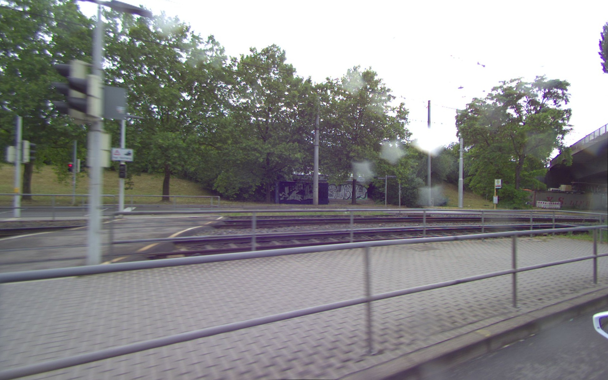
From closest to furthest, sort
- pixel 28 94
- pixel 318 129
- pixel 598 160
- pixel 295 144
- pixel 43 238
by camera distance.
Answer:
pixel 43 238, pixel 28 94, pixel 295 144, pixel 318 129, pixel 598 160

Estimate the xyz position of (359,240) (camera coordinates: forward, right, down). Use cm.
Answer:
(908, 155, 134)

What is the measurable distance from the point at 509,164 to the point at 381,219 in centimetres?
3388

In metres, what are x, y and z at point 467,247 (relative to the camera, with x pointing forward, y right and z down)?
(7.62, 3.93, 1.30)

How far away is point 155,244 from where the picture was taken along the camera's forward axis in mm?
7156

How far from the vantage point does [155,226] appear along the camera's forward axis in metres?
10.1

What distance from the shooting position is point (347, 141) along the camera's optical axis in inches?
1193

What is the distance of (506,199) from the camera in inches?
1577

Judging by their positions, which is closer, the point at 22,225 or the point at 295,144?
the point at 22,225

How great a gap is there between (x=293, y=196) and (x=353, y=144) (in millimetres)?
10403

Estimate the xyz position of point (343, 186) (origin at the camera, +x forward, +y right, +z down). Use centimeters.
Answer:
(4855, 578, -80)

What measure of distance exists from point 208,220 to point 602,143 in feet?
174

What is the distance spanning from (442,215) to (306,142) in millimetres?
17136

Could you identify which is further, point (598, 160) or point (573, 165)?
point (573, 165)

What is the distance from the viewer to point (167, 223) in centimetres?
1114

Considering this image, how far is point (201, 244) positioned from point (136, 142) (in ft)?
57.8

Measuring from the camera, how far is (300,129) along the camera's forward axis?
1259 inches

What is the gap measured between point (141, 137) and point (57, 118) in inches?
194

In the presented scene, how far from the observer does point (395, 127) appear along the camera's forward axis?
34.1m

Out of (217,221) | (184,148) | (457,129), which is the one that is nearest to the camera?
(217,221)

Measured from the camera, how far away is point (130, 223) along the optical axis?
11099 mm

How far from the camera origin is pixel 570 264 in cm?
632

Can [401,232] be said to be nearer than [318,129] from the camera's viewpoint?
Yes
